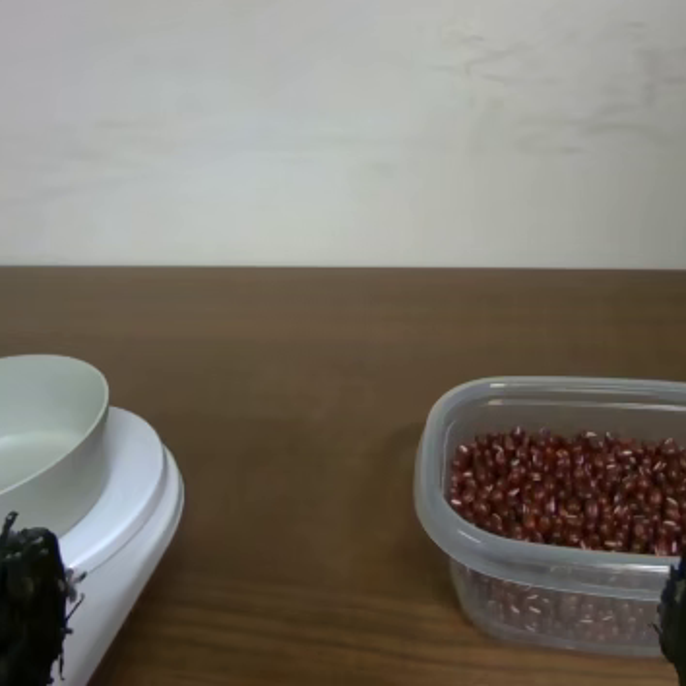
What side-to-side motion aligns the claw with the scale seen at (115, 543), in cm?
Maybe 11.8 cm left.

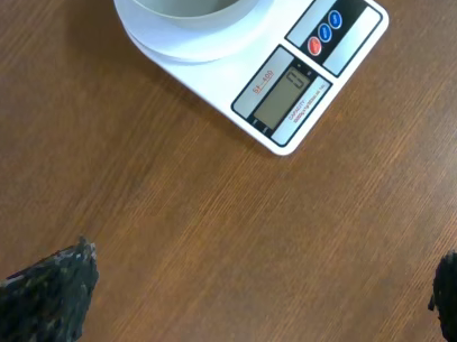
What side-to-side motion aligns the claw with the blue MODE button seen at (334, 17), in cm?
Maybe 5.3 cm right.

